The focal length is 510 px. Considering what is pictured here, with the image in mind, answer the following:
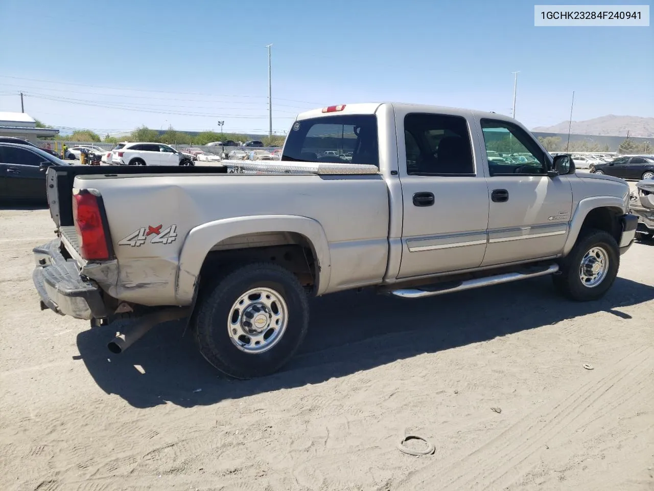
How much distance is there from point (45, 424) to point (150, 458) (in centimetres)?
81

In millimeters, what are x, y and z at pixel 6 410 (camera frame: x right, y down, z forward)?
(-2046, 1055, 3258)

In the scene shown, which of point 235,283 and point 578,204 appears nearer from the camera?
point 235,283

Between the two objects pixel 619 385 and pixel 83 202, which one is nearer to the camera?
pixel 83 202

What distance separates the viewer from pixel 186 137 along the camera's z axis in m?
76.6

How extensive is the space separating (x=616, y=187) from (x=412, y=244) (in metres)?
3.10

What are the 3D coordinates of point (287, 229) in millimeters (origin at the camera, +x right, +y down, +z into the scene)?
(-281, -116, 3672)

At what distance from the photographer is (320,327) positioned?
4875 millimetres

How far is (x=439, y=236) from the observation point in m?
4.44

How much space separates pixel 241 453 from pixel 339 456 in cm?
56

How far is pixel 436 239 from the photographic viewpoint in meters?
4.43

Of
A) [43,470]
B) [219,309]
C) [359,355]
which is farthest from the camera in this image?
[359,355]

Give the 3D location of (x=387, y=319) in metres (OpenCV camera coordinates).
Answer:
(0.60, 0.74, 5.13)

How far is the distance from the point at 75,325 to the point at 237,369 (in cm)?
194

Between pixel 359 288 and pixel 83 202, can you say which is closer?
pixel 83 202

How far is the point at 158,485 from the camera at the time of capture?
8.57 feet

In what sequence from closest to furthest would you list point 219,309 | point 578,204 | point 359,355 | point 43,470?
point 43,470 → point 219,309 → point 359,355 → point 578,204

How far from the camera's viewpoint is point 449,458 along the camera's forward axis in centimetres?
291

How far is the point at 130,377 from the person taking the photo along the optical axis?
3764mm

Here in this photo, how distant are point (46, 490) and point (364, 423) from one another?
179cm

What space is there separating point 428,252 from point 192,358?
216cm

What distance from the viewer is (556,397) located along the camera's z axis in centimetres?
364

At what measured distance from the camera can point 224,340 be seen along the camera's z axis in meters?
3.58
